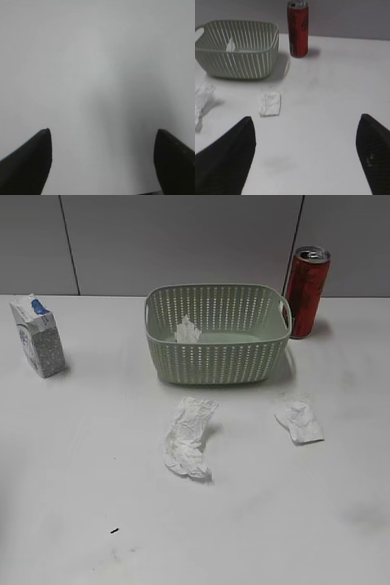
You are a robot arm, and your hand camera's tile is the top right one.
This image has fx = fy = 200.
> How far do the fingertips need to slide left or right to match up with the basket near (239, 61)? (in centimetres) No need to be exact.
Close to 15cm to the left.
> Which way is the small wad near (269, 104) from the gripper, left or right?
Left, judging by the image.
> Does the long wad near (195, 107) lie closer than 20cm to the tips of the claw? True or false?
False
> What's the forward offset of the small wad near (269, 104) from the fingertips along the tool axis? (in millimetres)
Around 307mm to go.
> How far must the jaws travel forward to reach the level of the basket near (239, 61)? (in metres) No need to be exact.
Roughly 0.36m.
